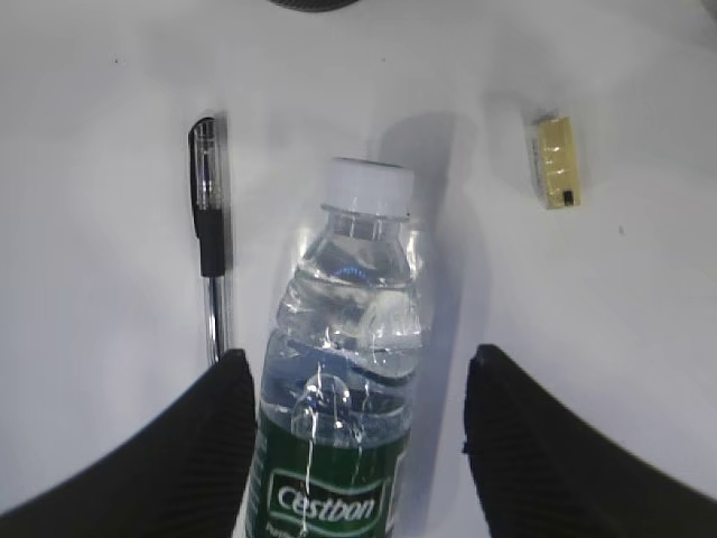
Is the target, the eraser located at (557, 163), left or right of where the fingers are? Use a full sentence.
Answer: The eraser located at (557, 163) is positioned to the gripper's right.
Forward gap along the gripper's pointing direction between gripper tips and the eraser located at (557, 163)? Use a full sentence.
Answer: The along-axis distance from the fingertips to the eraser located at (557, 163) works out to 8.9 cm.
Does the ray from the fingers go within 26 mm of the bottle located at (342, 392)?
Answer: no
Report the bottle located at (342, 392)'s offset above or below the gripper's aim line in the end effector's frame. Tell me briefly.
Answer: It's 5.3 cm down.
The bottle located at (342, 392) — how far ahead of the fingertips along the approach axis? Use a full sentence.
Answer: The remaining forward travel before the fingers are even with the bottle located at (342, 392) is 5.5 cm.
